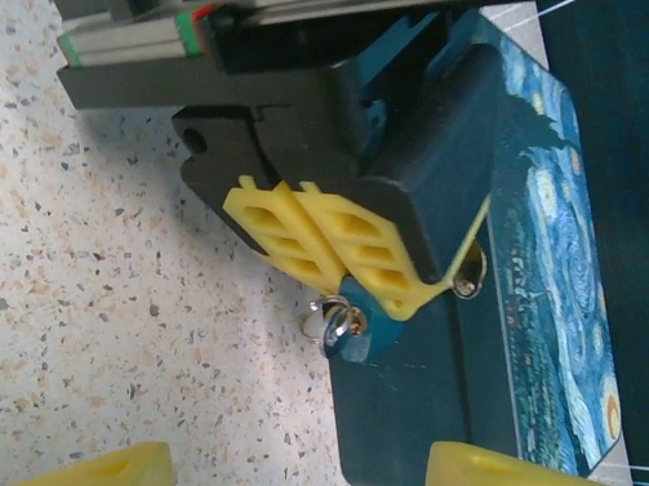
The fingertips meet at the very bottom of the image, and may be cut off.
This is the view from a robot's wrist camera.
Along the tool axis, the blue painted tin box at pixel (549,250) sits beyond the tool tip by 110 millimetres.
Horizontally, the blue painted tin box at pixel (549,250) is offset from the gripper to the right.
